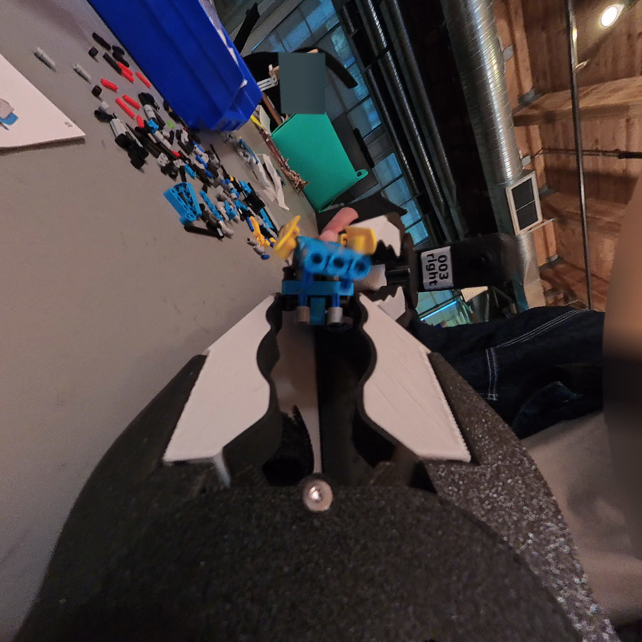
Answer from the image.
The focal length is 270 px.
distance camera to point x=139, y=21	12.0 inches
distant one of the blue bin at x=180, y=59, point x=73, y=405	the blue bin at x=180, y=59
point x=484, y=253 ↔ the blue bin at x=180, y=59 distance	16.1 inches
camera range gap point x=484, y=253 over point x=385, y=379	6.0 inches
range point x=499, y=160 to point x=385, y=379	164.8 inches
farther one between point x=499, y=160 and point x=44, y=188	point x=499, y=160
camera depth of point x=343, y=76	53.6 inches
